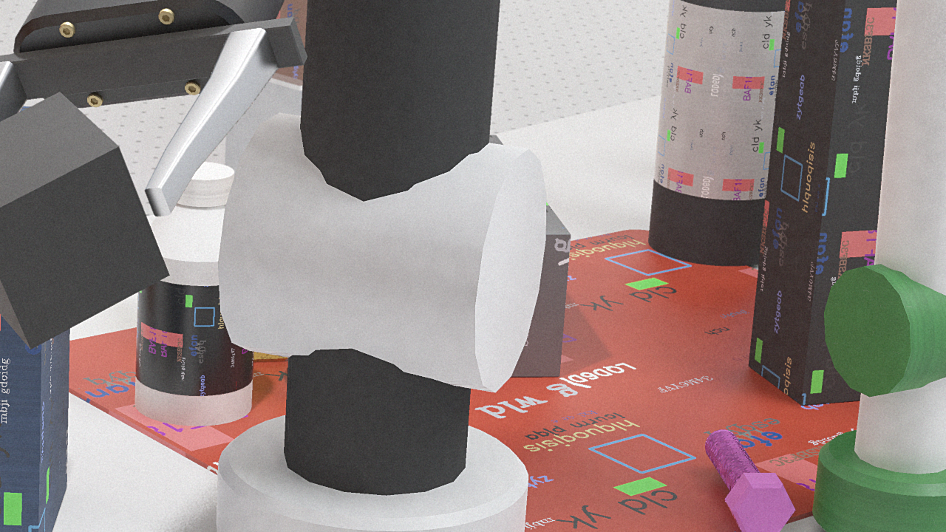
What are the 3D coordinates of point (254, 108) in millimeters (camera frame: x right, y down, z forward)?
(-258, -185, 3115)

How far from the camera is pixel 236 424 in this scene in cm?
123.8

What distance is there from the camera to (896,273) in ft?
3.658

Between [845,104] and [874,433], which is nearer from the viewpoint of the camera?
[874,433]

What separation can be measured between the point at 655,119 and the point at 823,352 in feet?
1.869

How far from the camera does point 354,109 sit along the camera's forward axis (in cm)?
103.4

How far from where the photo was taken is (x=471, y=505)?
107.3 cm

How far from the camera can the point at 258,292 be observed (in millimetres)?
1055

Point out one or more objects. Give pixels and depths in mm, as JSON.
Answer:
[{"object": "bottle", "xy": [189, 318], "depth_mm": 1216}]

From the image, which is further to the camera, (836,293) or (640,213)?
(640,213)

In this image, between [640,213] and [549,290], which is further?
[640,213]

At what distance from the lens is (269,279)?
1.050 metres

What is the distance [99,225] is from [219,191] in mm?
467

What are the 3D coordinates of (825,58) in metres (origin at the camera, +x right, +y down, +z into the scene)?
(0.169, -0.100, 1.269)

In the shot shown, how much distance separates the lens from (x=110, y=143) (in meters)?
0.744

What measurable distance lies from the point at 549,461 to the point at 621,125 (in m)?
0.643

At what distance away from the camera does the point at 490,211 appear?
3.376 ft

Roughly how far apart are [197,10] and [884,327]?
408 mm
